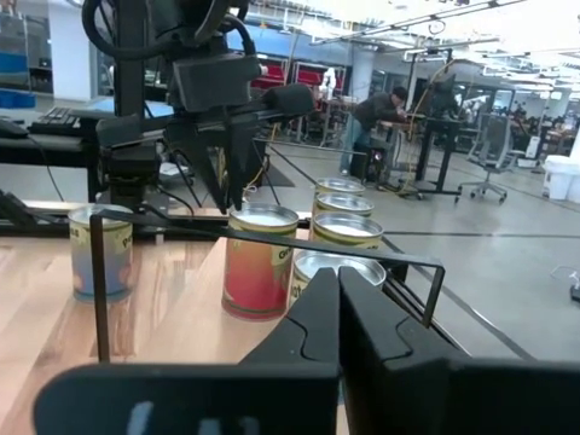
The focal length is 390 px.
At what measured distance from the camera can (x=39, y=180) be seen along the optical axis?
1022 mm

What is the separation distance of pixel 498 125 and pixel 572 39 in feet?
4.070

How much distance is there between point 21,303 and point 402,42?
4975 mm

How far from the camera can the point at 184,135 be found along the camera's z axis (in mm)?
330

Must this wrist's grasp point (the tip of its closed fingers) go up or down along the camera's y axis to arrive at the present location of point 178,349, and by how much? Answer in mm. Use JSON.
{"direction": "down", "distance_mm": 93}

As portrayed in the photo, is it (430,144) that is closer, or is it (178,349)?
(178,349)

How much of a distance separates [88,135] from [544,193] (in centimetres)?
556.6

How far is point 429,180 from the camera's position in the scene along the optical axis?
475.8cm

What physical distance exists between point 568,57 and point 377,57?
222.7 cm

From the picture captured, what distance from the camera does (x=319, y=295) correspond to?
0.276 feet

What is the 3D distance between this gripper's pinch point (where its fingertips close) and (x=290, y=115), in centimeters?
26.9

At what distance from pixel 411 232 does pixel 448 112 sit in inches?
75.48

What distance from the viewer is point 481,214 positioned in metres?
4.174

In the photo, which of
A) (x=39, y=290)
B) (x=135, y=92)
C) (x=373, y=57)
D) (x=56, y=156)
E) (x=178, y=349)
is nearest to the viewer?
(x=178, y=349)

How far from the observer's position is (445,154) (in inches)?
180.24

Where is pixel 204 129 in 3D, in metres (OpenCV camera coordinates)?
(-0.073, -0.076, 0.338)

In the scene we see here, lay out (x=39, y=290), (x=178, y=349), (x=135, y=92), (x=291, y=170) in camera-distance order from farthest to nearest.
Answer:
(x=291, y=170), (x=135, y=92), (x=39, y=290), (x=178, y=349)

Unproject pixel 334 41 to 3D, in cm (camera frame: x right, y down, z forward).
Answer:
(53.8, -213.3, 471.0)

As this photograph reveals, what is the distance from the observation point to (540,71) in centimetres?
459.0

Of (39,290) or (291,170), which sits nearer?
(39,290)

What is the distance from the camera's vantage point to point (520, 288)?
8.798 ft

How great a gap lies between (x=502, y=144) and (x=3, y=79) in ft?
19.738

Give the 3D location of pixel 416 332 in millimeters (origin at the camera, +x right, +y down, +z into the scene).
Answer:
(22, 20, 68)

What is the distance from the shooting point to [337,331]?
69mm

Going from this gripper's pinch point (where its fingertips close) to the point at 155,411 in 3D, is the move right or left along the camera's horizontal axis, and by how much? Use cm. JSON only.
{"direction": "left", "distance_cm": 2.5}

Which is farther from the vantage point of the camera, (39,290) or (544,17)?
(544,17)

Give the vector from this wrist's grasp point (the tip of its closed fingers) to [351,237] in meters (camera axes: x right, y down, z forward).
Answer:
(0.043, -0.001, 0.244)
